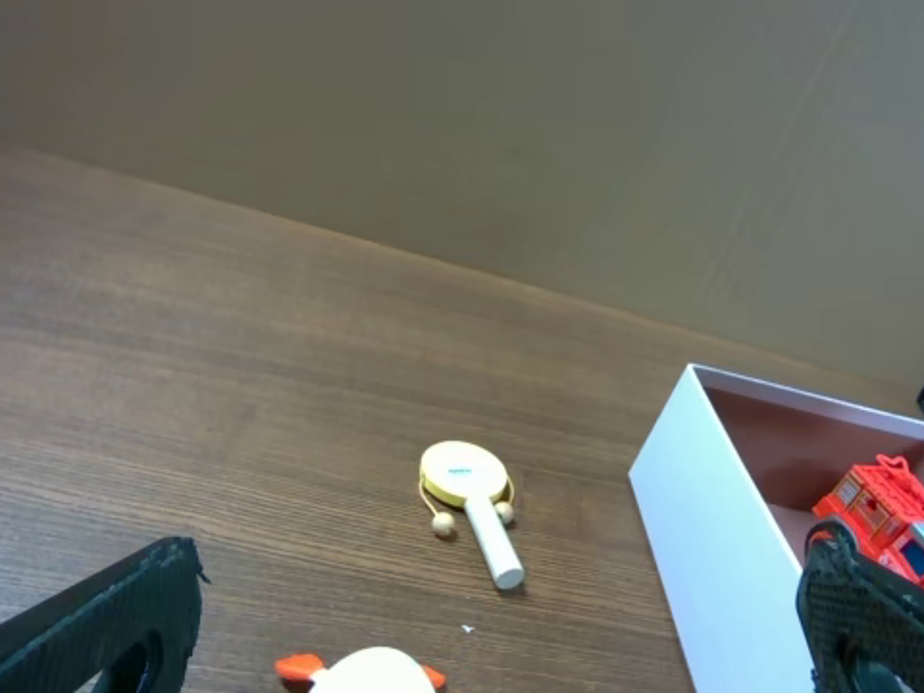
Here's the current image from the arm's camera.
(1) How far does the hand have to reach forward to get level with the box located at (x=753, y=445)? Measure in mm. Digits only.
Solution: 257
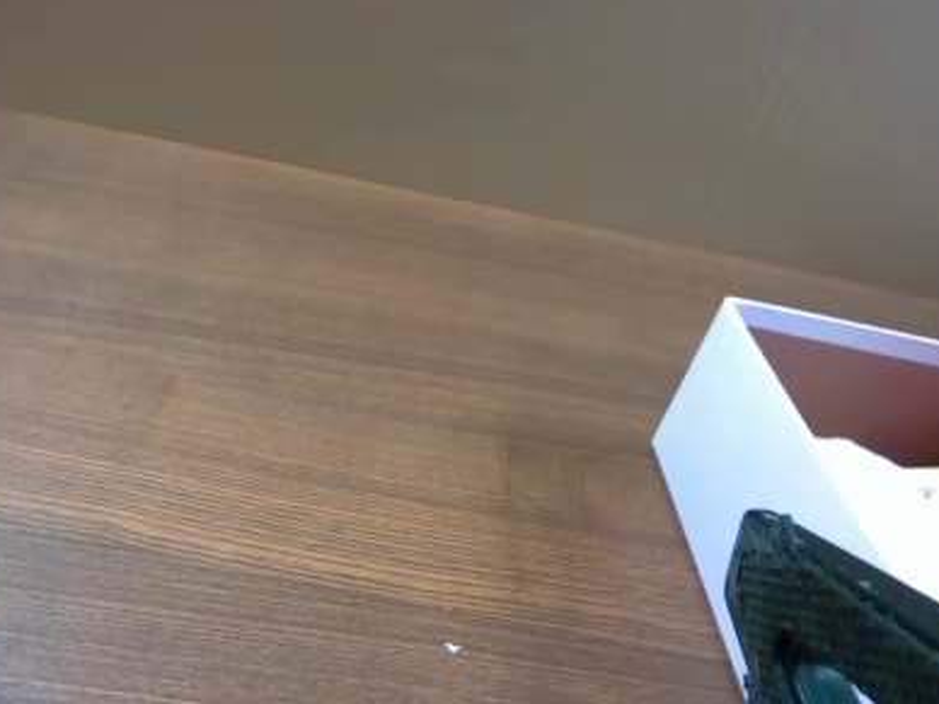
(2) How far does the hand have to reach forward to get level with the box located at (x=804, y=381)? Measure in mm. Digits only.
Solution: 243
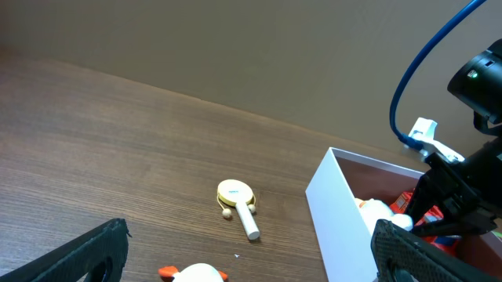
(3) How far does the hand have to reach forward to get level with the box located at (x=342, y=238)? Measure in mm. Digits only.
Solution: 134
